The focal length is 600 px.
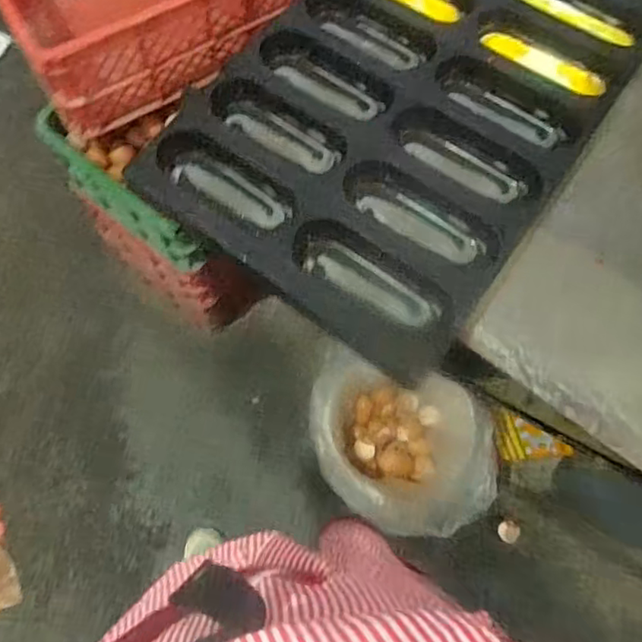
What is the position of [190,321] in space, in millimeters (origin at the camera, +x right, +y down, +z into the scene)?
(-314, -1, 1419)

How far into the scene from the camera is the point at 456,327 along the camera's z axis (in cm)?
65.7

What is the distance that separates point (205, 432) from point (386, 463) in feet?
1.366

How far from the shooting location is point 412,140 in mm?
721

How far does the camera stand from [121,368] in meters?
1.377

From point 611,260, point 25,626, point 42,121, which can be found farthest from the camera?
point 25,626

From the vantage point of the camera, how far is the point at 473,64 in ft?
2.409

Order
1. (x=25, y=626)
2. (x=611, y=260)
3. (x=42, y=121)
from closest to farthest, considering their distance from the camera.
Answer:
(x=611, y=260) → (x=42, y=121) → (x=25, y=626)

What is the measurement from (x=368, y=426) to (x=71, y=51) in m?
0.865

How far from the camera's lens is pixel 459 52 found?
28.90 inches

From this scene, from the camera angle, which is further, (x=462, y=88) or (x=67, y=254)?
(x=67, y=254)

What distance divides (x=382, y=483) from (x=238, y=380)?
418 millimetres

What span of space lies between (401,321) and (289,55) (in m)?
0.367

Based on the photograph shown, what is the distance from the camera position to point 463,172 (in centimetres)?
71.1

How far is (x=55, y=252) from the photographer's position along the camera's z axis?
144.4 cm

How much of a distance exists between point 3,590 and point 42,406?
102.3 centimetres

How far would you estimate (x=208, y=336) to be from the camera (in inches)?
55.62

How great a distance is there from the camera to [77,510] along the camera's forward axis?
1299mm

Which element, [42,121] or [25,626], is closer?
[42,121]

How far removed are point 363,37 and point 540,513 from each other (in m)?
1.052

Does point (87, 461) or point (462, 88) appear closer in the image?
point (462, 88)

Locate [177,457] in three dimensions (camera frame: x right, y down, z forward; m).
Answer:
(-0.322, 0.300, 1.348)

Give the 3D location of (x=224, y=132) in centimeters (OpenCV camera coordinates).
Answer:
(-11.9, -23.2, 70.9)
